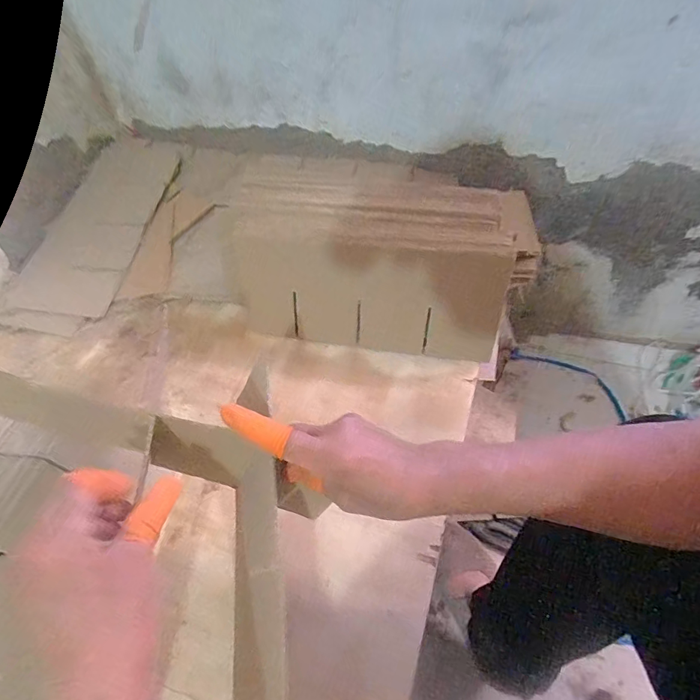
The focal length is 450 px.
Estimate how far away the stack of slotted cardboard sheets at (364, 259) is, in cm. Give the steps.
Opposite edges: (225, 233), (535, 274)
True size ≈ 39.3 cm
Size in the image = √((535 − 225)² + (274 − 233)²) = 313 px
Distance = focal length × true size / size in the image = 450 × 39.3 / 313 = 56.5 cm
